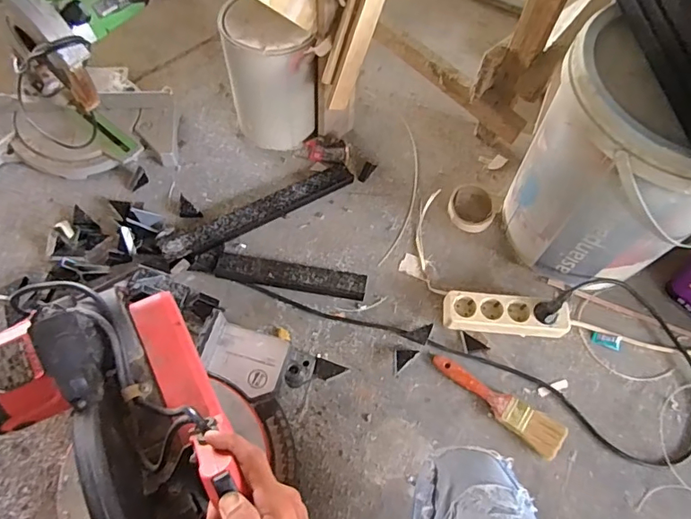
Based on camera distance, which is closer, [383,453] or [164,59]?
[383,453]

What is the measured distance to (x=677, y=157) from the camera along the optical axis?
1.866ft

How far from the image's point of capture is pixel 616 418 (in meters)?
0.784

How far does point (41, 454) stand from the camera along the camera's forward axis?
724 mm

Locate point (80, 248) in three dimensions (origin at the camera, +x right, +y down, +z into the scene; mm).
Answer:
(-456, -18, 867)

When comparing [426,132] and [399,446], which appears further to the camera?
[426,132]

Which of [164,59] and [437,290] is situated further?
[164,59]

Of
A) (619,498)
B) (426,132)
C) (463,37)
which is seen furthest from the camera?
(463,37)

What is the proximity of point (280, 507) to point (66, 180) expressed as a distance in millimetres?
783

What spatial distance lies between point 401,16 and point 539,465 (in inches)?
38.51

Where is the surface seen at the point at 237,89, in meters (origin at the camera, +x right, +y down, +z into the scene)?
(-0.191, -0.300, 0.889)

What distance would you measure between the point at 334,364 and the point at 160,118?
56.8 cm

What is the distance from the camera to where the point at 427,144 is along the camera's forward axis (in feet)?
3.330

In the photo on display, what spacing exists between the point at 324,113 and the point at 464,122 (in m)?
0.302

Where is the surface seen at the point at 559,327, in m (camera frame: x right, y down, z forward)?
(0.345, 0.110, 0.813)

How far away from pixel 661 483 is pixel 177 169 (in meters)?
0.950

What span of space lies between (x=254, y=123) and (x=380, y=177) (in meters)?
0.259

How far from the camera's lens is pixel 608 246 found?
0.754 meters

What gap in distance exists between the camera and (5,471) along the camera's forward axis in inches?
27.92

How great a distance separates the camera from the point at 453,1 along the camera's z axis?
3.942ft

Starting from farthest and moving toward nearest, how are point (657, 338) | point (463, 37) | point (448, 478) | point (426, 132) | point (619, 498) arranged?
point (463, 37) → point (426, 132) → point (657, 338) → point (619, 498) → point (448, 478)

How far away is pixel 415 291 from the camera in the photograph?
87.0cm

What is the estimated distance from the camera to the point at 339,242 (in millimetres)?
909
